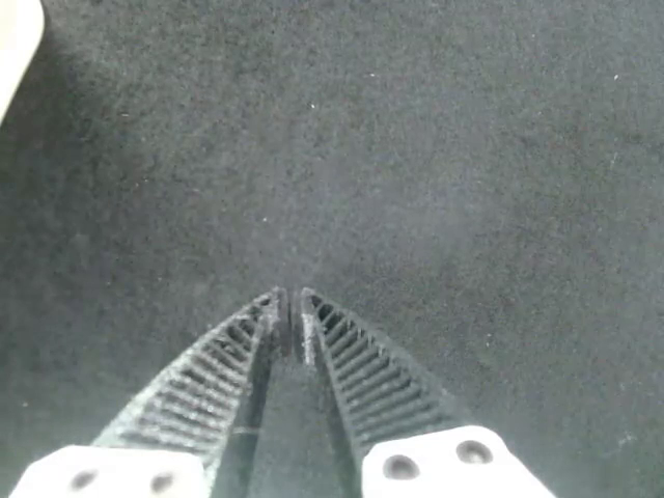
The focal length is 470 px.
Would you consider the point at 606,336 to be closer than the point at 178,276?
No

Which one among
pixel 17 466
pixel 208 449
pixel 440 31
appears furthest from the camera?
pixel 440 31

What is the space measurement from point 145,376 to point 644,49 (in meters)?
0.224

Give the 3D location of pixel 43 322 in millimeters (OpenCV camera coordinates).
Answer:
(-87, 25, 145)

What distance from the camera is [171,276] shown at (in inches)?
5.98

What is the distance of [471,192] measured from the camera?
0.173m

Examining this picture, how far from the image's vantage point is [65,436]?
14.5 cm

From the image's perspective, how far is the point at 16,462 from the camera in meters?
0.142

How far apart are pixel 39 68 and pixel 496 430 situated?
196mm

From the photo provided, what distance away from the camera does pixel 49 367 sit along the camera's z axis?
0.145 metres

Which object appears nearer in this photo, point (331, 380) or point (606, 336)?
point (331, 380)

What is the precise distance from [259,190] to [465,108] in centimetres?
8.1

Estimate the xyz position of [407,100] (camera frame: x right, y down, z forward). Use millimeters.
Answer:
(29, -51, 169)

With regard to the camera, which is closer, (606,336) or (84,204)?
(84,204)

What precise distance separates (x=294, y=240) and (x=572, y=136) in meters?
0.114

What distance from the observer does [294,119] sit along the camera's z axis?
0.527ft

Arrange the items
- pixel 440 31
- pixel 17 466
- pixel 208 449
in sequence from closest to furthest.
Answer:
pixel 208 449
pixel 17 466
pixel 440 31

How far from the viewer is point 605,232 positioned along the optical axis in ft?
0.600

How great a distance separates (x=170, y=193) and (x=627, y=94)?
0.178 metres

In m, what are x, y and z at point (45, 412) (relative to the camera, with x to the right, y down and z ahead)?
(-0.086, 0.052, 0.144)

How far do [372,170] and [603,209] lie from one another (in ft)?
0.306

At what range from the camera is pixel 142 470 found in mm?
76

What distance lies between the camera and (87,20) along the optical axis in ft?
0.491
